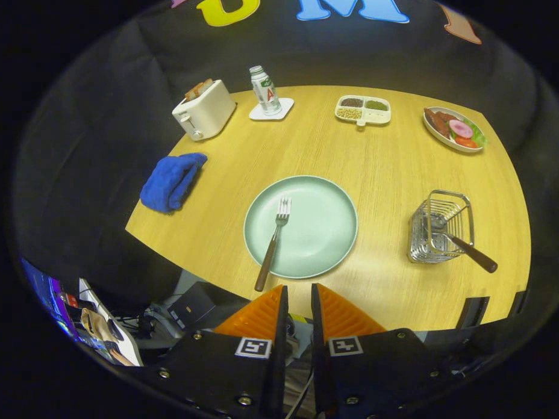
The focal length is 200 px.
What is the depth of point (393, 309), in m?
0.253
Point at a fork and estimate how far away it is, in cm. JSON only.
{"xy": [273, 241], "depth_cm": 32.9}
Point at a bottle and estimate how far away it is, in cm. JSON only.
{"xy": [265, 91], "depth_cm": 47.8}
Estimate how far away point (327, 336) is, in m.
0.077
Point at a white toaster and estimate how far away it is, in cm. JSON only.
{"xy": [205, 108], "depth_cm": 49.0}
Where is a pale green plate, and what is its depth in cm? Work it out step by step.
Pixel: (321, 238)
Edge pixels: (243, 227), (357, 227)
Apparent size = 357 - 243 = 114 px
Physical size ≈ 20.7 cm
Distance = focal length * physical size / apparent size = 200 * 20.7 / 114 = 36.3 cm
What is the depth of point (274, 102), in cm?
53.4
